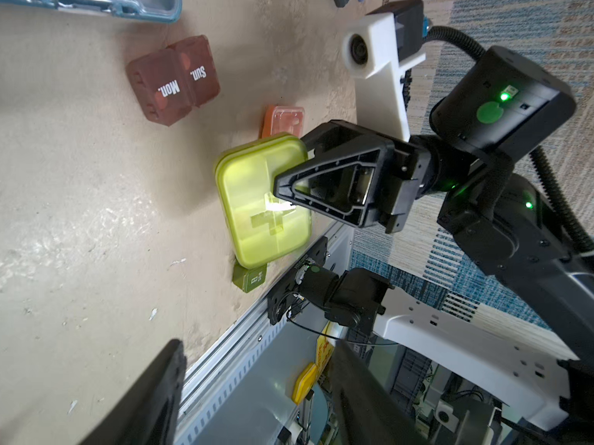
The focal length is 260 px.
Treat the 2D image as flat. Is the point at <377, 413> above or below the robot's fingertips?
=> Below.
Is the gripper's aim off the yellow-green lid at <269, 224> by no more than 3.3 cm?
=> Yes.
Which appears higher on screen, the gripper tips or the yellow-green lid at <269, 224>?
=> The yellow-green lid at <269, 224>.
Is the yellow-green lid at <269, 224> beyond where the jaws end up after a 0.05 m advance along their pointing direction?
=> Yes.
